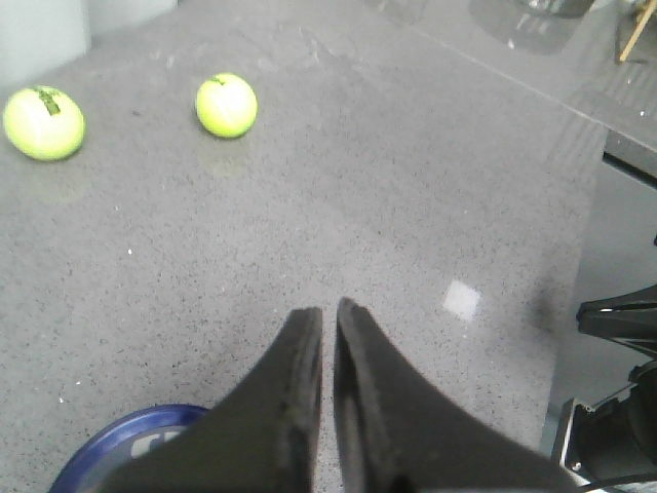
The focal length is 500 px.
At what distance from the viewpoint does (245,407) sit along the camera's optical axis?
0.075 metres

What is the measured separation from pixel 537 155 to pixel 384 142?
0.228 metres

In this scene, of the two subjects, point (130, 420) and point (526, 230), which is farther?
point (526, 230)

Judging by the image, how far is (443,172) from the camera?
2.091ft

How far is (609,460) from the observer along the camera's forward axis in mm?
516

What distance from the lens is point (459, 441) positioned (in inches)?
2.59

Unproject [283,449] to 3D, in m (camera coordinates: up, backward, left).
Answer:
(-0.028, -0.063, 0.006)

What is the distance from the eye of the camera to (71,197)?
0.482m

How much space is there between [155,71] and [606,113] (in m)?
0.693

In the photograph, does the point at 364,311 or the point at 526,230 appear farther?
the point at 526,230

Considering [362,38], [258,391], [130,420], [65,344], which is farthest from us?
[362,38]

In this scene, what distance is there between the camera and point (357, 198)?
1.875 feet

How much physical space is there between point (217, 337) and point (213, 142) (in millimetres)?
239

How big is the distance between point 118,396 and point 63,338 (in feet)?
0.219

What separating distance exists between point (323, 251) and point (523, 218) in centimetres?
26.5

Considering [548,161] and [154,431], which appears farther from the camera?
[548,161]

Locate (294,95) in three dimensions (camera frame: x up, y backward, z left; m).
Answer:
(0.169, -0.663, 0.046)

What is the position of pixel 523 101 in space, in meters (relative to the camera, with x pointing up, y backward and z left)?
(0.190, -0.787, -0.301)

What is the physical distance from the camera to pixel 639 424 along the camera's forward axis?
48.6 centimetres

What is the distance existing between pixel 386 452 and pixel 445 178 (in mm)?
589

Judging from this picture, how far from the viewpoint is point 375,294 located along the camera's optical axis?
0.496 metres

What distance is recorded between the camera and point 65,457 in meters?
0.349

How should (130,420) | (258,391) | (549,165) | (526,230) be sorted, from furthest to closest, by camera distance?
(549,165) > (526,230) > (130,420) > (258,391)
